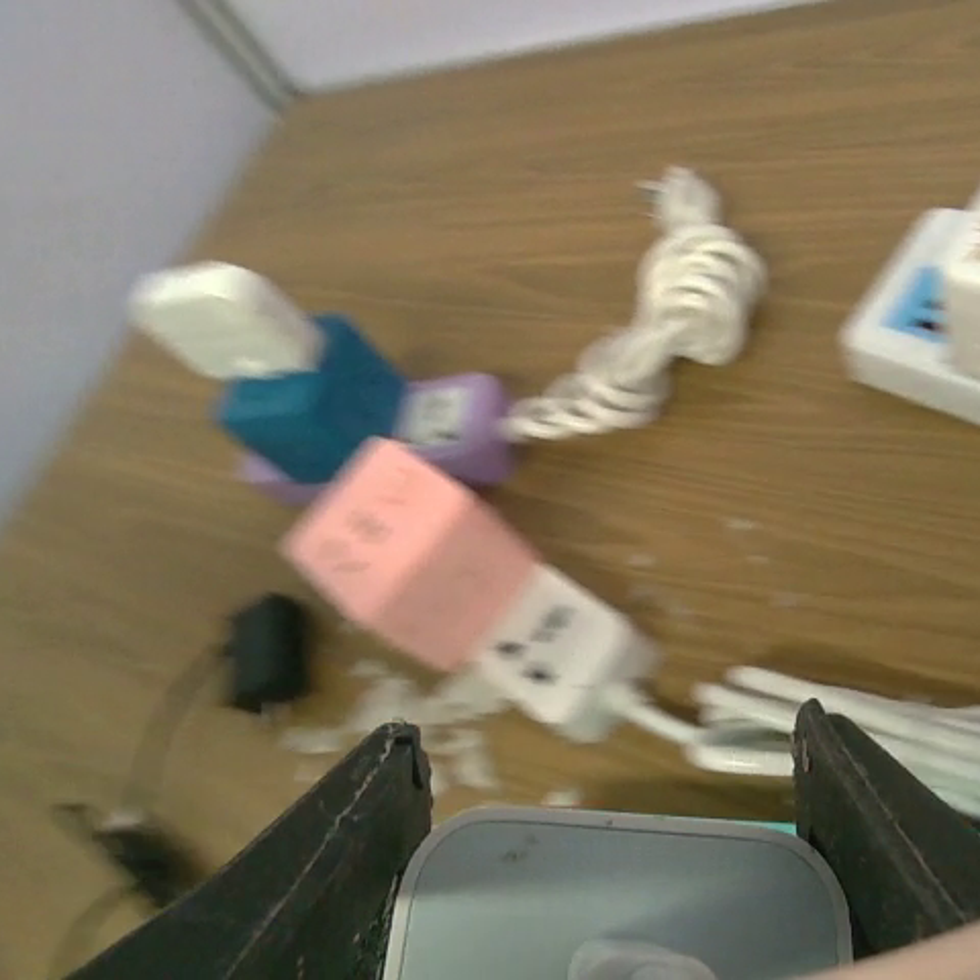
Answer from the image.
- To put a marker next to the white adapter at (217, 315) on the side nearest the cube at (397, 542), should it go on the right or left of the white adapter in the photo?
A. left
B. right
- B.
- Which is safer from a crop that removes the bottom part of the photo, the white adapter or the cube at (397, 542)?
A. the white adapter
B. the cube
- A.
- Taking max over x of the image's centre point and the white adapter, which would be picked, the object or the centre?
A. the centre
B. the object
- A.
